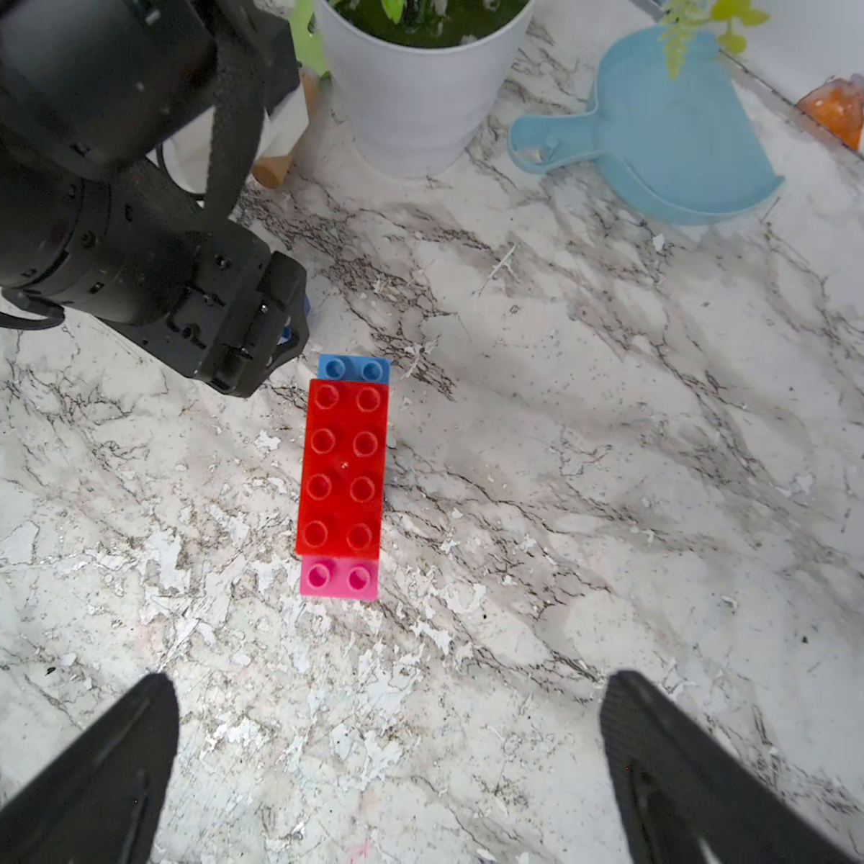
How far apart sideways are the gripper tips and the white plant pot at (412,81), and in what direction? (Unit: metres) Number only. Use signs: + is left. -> -0.016
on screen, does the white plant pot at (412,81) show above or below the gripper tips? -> Above
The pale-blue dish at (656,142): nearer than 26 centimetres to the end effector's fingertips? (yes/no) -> No
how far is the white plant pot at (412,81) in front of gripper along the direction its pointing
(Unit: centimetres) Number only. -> 23.9
